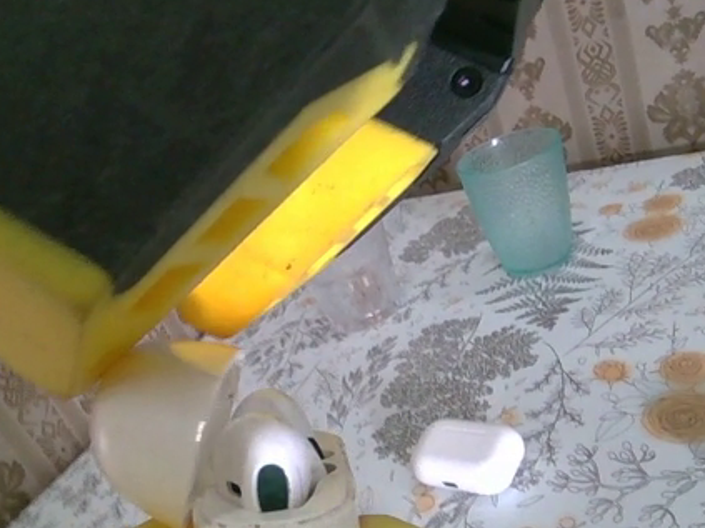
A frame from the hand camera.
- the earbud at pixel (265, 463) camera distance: 0.075 m.
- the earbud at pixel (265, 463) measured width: 0.013 m.
